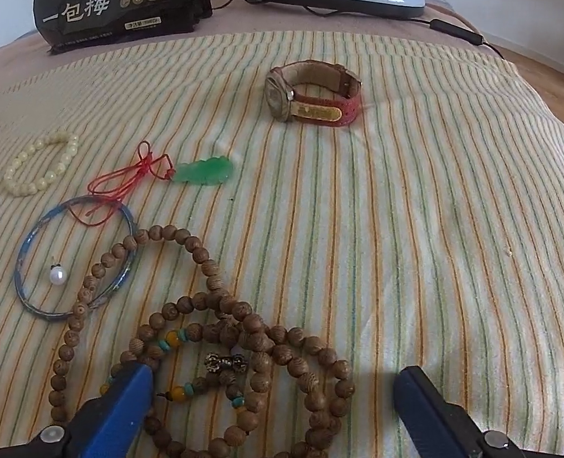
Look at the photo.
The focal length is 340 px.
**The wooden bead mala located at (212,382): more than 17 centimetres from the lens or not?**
No

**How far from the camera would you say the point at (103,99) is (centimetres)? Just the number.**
23.2

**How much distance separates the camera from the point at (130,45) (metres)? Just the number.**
0.315

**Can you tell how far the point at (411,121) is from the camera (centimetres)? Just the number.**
20.2

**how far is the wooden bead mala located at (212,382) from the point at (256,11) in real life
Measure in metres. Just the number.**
0.409

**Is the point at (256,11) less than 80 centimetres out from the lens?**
Yes

